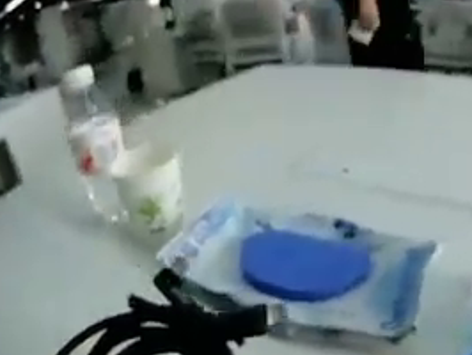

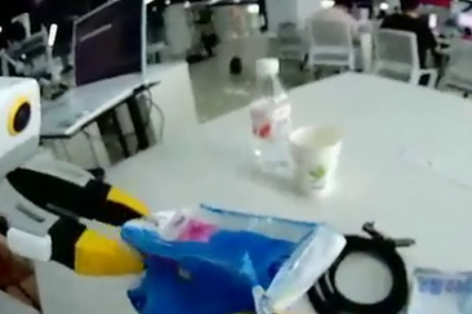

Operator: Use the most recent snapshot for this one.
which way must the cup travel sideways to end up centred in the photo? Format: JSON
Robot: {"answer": "left"}
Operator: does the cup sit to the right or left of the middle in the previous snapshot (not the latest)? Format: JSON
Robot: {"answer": "left"}
